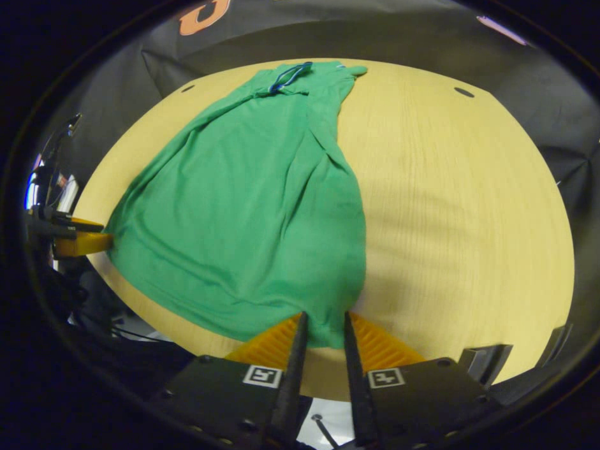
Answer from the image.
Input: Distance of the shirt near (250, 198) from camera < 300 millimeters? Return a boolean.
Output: True
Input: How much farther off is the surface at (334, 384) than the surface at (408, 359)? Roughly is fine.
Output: The offset in depth of the surface at (334, 384) relative to the surface at (408, 359) is 36 millimeters.
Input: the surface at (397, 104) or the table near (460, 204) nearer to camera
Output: Of the surface at (397, 104) and the table near (460, 204), the one in front from the camera's view is the table near (460, 204).
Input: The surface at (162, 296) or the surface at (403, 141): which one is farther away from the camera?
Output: In terms of distance to the camera, between the surface at (162, 296) and the surface at (403, 141) the larger belongs to the surface at (403, 141).
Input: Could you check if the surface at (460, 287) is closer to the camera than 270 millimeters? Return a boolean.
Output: True
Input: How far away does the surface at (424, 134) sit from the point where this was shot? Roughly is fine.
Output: The surface at (424, 134) has a depth from the camera of 194 millimeters.
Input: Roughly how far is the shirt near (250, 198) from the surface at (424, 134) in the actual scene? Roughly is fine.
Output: The surface at (424, 134) lies at a distance from the shirt near (250, 198) of about 219 millimeters.
